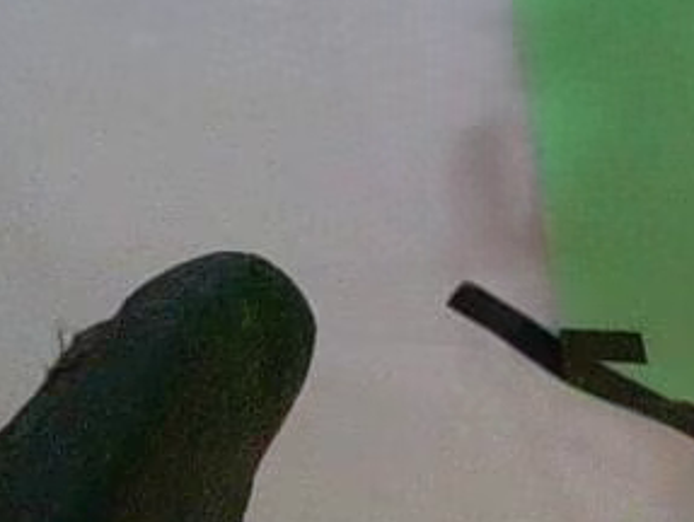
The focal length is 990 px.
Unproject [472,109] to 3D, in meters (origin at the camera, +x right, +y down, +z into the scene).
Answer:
(0.038, -0.046, 0.298)

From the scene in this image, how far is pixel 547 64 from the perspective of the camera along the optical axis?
279 mm

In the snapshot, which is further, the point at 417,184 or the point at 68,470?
the point at 417,184

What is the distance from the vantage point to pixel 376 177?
1.077 ft

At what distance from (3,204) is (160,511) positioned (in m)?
0.342

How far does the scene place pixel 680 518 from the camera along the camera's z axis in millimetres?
397

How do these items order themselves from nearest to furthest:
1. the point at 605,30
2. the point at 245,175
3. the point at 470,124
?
the point at 605,30 → the point at 470,124 → the point at 245,175

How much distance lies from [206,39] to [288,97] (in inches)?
1.18

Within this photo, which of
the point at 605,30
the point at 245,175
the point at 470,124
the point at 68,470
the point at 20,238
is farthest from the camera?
the point at 20,238

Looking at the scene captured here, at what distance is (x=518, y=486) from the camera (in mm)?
415

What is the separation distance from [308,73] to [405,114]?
0.105 feet

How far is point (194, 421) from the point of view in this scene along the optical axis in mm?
80

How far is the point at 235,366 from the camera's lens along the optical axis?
0.088m

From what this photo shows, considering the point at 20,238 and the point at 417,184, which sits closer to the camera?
the point at 417,184

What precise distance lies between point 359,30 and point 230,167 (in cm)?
7.7

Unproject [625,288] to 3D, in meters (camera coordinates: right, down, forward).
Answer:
(0.094, 0.010, 0.325)

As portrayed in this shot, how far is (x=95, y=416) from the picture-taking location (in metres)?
0.075

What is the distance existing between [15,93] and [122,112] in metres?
0.038

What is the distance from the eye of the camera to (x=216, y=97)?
328 millimetres

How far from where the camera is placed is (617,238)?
1.022 feet

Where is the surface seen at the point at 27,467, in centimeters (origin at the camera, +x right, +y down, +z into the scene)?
(-2.1, 1.4, 7.0)

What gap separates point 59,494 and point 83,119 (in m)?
0.300
